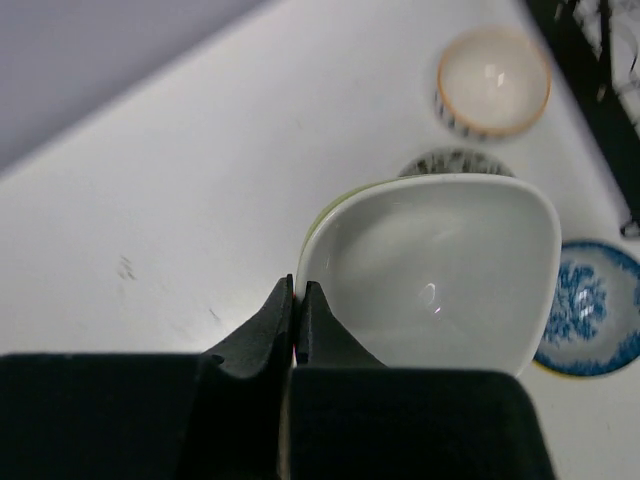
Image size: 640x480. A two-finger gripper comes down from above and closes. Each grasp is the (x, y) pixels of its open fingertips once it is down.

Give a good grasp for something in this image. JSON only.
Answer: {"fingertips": [[412, 77], [455, 97]]}

